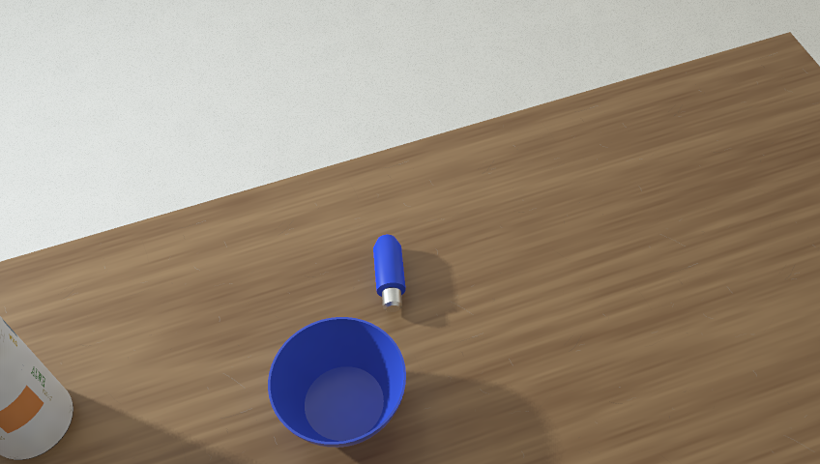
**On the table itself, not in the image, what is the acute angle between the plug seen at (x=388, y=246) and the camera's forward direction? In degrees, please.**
1°

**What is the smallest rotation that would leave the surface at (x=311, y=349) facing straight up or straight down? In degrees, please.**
67°

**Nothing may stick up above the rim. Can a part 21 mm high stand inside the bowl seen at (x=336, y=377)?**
yes

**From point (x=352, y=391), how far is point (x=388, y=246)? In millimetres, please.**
101 mm

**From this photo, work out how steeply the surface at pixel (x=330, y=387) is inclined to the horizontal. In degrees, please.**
0°

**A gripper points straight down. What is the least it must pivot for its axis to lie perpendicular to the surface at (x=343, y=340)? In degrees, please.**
66°

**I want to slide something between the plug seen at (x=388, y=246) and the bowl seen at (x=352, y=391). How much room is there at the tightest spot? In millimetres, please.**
32 mm

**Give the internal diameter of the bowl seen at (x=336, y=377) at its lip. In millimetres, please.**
79 mm

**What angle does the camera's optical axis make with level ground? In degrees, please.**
55°

